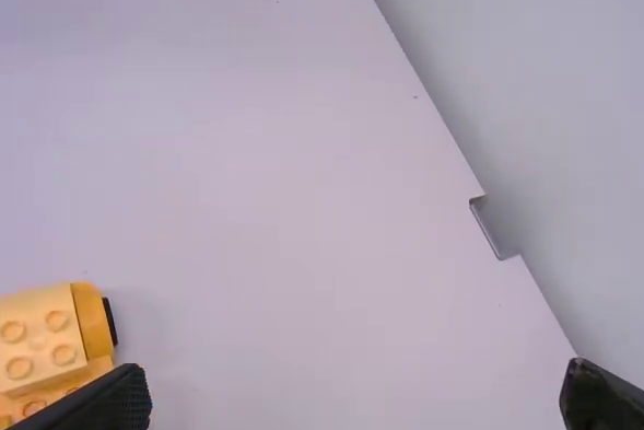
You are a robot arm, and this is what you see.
Is 2.7 inches more than the distance from the fingertips to the block at (42, 348)?
Answer:
no
